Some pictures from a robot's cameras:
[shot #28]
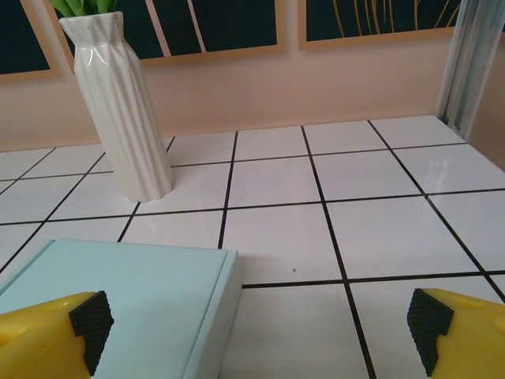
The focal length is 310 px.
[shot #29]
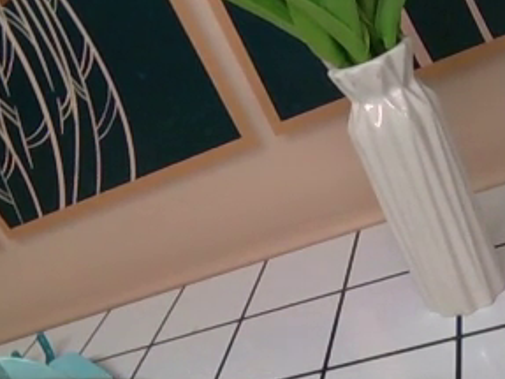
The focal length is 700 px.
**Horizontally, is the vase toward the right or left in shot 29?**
right

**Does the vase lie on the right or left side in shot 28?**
left

